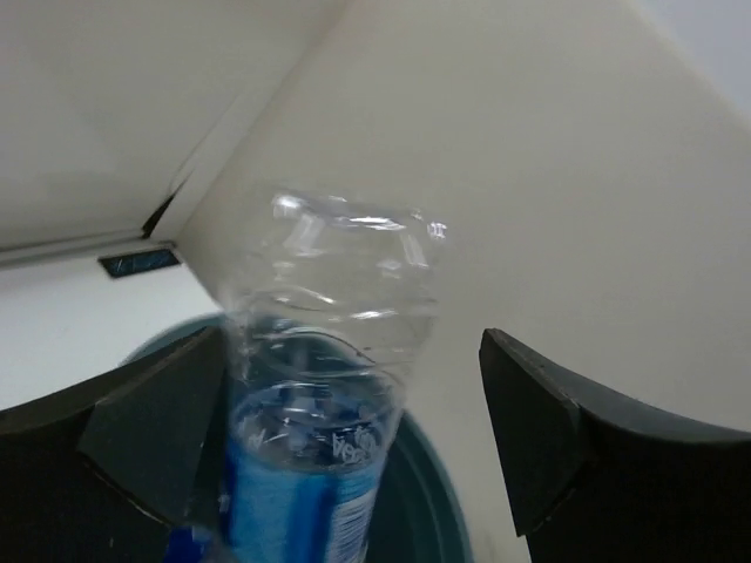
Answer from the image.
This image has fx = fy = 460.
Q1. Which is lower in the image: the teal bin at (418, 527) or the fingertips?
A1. The teal bin at (418, 527)

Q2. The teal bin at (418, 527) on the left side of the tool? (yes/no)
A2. No

